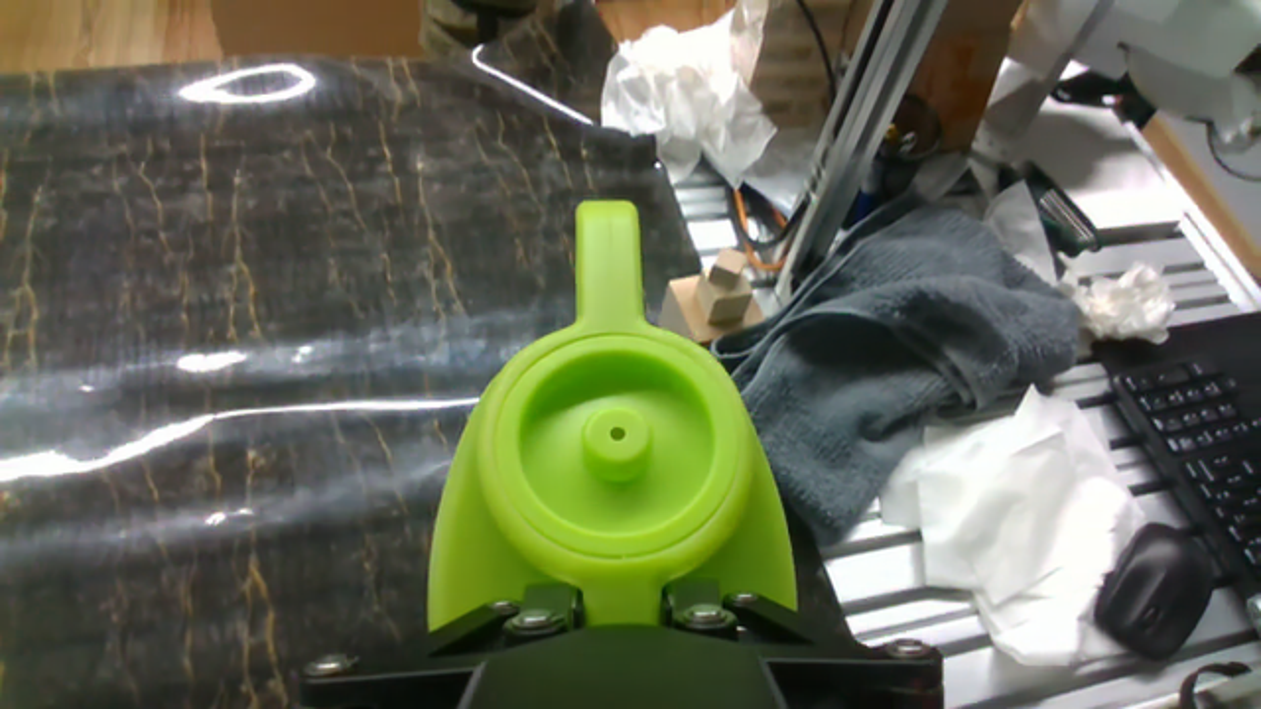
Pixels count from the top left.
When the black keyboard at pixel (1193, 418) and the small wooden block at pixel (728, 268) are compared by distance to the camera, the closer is the small wooden block.
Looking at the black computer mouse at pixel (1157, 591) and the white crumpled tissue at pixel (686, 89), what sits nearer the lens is the black computer mouse.
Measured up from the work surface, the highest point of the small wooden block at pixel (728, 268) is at 0.106m.
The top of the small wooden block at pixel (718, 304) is 0.089m above the work surface.
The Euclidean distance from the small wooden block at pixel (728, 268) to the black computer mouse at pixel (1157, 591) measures 0.365m.
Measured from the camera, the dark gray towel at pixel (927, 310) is 0.652m away.
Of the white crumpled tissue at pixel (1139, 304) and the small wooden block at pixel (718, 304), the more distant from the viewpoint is the white crumpled tissue.
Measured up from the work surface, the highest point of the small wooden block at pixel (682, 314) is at 0.062m.
